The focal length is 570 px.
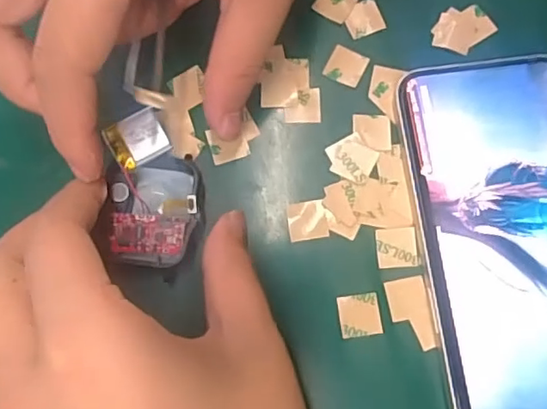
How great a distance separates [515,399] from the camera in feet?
0.654

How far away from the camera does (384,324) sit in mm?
214

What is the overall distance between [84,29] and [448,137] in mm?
137

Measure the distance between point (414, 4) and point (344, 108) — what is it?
5.6cm

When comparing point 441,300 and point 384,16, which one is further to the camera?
point 384,16

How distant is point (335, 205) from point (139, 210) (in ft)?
0.246

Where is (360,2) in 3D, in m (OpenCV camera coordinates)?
(0.037, -0.086, 0.243)

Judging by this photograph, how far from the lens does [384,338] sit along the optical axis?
21.2cm

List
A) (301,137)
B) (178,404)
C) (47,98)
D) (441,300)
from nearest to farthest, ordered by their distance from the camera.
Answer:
(178,404) < (47,98) < (441,300) < (301,137)

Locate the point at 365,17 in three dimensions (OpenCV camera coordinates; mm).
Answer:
(39, -79, 242)

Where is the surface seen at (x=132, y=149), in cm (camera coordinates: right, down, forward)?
(-5.3, -2.0, 21.4)

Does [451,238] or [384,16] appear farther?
[384,16]

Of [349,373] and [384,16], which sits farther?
[384,16]

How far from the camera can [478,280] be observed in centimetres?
20.9

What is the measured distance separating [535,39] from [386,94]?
0.224 ft

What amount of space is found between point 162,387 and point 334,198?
10.6cm

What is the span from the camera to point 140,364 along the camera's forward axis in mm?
145

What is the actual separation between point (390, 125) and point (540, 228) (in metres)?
0.068

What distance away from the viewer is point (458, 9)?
0.243 meters

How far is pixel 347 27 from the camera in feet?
0.791

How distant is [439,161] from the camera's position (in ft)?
0.719

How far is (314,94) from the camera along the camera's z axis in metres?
0.234

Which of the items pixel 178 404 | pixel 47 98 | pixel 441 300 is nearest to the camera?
pixel 178 404
